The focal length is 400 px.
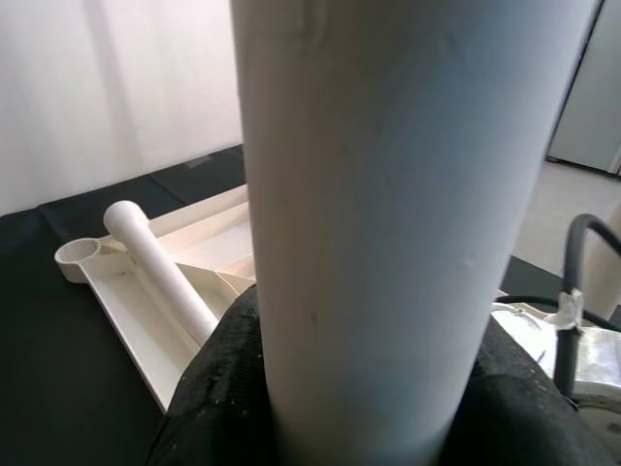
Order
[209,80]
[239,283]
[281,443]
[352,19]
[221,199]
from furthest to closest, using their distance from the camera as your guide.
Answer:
[209,80]
[221,199]
[239,283]
[281,443]
[352,19]

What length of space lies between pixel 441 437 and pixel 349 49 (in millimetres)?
58

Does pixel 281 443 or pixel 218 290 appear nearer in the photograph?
pixel 281 443

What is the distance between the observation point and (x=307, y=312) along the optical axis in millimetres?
60

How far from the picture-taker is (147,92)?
719mm

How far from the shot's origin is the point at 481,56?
0.041 meters

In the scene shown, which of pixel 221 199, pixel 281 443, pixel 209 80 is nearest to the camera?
pixel 281 443

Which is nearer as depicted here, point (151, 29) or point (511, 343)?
point (511, 343)

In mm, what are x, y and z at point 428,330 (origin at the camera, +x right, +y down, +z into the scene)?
(17, 14, 58)

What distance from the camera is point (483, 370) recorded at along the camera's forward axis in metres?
0.063

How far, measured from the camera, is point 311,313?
2.36 inches

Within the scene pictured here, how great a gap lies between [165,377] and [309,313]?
1.122ft

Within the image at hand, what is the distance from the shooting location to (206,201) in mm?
563

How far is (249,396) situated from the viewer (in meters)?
0.061

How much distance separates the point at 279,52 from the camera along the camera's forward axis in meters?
0.046

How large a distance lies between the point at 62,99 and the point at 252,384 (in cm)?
72.6

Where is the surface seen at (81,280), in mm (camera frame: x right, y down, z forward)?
(-274, 54, 473)

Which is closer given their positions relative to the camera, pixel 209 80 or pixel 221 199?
pixel 221 199

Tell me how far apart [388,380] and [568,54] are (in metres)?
0.049

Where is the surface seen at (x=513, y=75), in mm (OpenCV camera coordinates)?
(22, -17, 43)

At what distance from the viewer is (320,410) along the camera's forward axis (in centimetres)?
6.0

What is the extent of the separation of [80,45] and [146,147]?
7.91 inches
